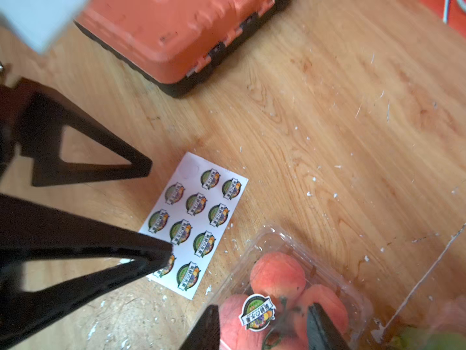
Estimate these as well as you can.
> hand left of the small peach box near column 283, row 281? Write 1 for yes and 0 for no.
1
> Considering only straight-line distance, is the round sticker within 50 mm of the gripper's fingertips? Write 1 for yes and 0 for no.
0
